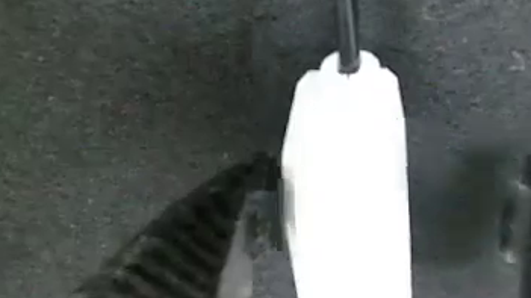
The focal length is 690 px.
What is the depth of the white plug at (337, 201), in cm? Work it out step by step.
Real span ≈ 2.3 cm
Opposite edges: (283, 204), (407, 199)
Apparent span = √((407 - 283)² + (204 - 199)²) = 124 px
Depth = focal length · real span / apparent span = 690 · 2.3 / 124 = 12.8 cm
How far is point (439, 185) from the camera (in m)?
0.147
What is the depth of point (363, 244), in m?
0.127
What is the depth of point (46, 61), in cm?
13.6
